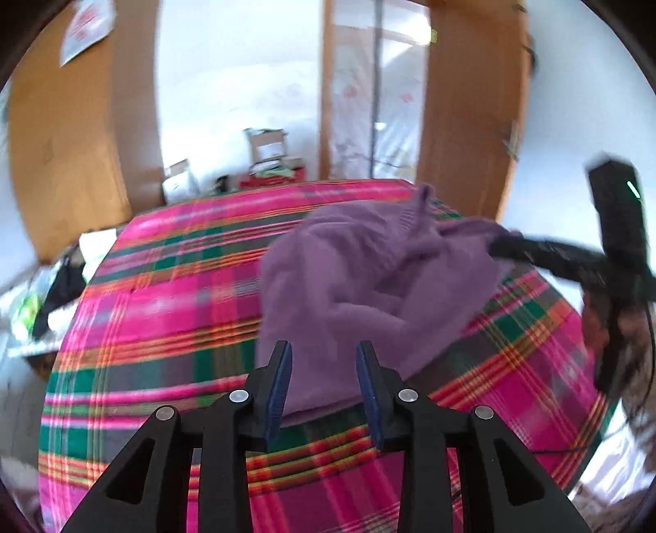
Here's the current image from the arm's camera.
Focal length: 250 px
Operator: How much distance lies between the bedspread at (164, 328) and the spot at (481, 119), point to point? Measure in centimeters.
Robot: 158.0 cm.
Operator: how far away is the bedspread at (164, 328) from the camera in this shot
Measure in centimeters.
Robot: 24.3 cm.
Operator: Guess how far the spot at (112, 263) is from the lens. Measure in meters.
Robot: 0.374 m.
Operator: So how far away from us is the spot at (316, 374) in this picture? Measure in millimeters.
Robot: 171 mm.
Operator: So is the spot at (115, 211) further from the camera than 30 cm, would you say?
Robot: Yep.
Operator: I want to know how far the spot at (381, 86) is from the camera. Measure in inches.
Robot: 54.4 in.
